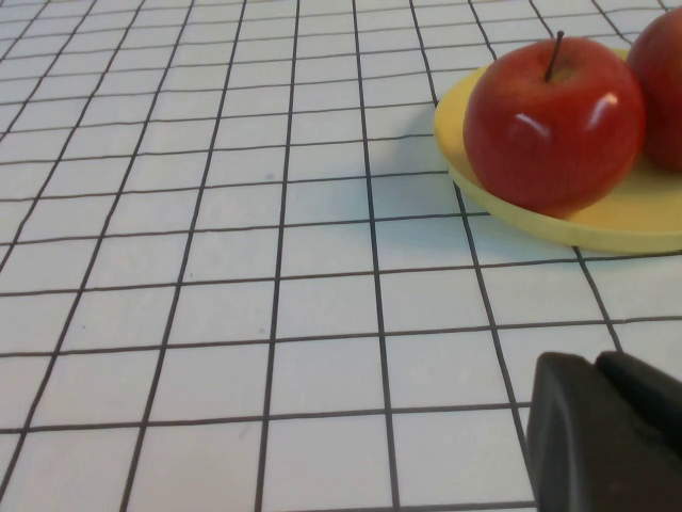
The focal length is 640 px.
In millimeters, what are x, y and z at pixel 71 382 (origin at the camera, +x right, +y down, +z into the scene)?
(-114, 51, 279)

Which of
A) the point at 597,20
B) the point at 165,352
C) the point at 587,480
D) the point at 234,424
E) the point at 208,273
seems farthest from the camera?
the point at 597,20

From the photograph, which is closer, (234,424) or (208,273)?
(234,424)

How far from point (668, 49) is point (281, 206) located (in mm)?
206

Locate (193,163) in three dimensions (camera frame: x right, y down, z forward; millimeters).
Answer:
(-88, -62, 397)

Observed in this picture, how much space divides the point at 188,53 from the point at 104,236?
22.3 centimetres

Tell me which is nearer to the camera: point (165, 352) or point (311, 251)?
point (165, 352)

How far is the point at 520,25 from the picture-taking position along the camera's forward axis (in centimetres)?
50.2

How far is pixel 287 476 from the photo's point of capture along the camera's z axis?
0.779 ft

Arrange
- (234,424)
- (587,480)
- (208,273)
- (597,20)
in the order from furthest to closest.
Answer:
(597,20) → (208,273) → (234,424) → (587,480)

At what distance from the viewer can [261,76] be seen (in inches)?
18.78

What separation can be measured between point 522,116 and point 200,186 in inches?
7.40

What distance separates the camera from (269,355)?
0.280 metres

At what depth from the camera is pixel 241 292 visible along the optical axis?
0.310 metres

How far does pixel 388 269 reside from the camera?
31.4 centimetres

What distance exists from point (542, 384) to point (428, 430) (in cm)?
14.7

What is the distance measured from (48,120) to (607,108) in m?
0.364

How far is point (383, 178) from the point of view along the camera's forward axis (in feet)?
1.210

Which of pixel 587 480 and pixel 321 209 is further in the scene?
pixel 321 209

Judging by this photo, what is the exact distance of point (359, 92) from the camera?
44.7 cm

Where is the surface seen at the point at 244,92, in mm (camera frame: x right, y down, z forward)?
(-66, -123, 461)

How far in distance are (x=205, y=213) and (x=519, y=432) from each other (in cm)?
20.5

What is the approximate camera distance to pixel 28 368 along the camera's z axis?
0.940 feet
